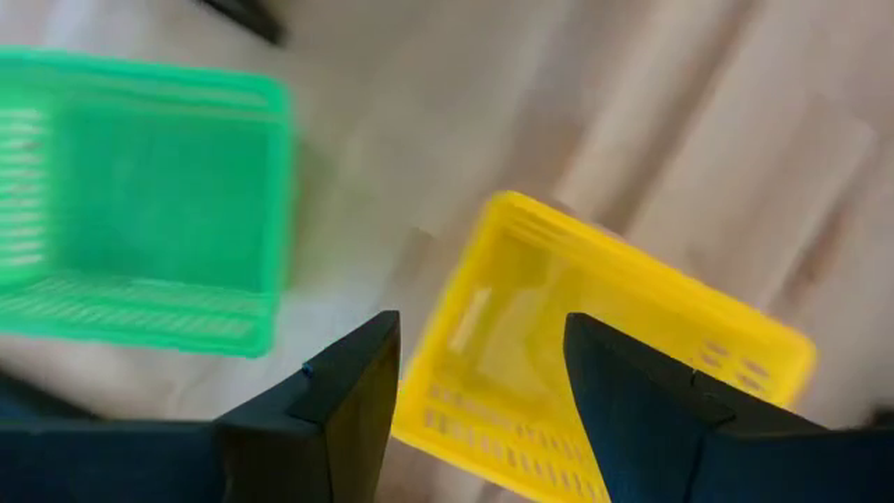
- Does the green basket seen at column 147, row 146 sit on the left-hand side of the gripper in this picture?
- yep
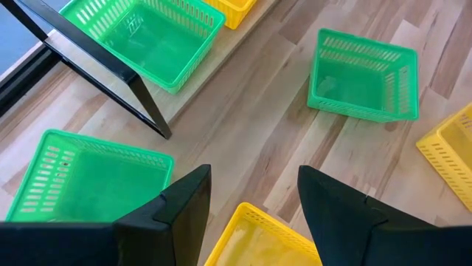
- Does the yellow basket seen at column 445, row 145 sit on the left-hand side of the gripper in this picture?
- nope
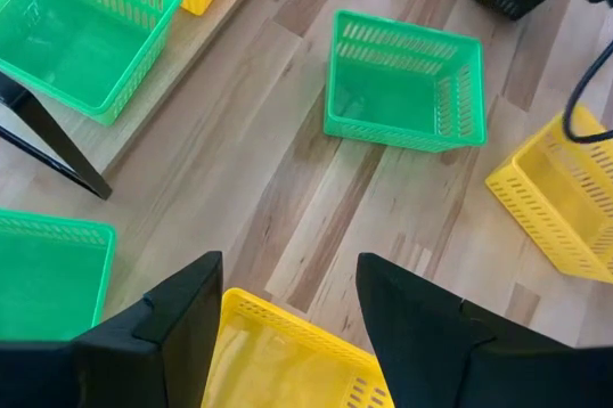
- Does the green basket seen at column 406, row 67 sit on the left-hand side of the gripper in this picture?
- nope
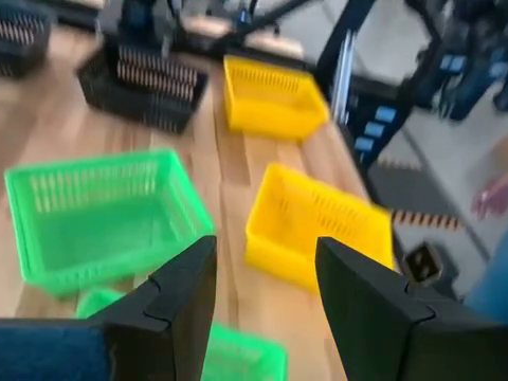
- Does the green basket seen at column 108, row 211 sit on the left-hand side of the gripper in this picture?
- yep
